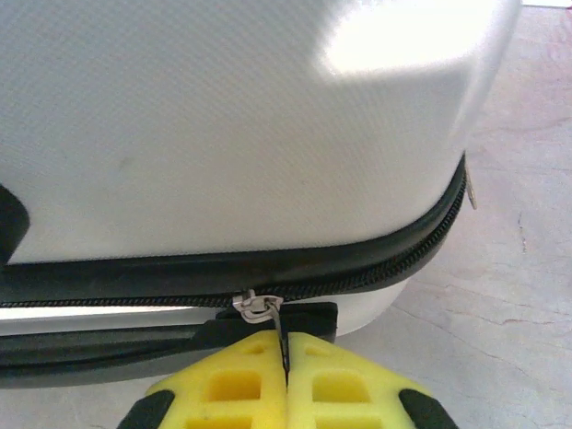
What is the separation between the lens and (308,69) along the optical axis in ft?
0.206

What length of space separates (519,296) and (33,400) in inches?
11.01

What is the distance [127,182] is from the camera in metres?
0.076

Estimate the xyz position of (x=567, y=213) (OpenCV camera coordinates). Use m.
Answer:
(0.200, -0.001, 0.256)

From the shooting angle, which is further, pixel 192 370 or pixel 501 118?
pixel 501 118

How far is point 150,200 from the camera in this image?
8.0 cm

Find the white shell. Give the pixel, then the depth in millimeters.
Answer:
(221, 113), 68 millimeters

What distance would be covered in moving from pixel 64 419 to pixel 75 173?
6.75 inches

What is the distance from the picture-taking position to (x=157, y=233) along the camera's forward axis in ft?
0.285

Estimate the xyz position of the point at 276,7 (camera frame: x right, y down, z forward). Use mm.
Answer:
(-1, -32, 56)

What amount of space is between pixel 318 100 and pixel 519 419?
19.6 centimetres

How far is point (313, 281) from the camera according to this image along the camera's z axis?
95mm

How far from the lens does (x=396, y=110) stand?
69 mm

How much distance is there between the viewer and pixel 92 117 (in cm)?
6.5

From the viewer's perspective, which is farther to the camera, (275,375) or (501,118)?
(501,118)

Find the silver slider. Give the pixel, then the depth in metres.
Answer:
[253, 305], 0.100 metres

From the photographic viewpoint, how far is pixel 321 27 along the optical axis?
0.192ft

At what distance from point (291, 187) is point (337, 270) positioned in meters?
0.026

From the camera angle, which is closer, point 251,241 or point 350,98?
point 350,98
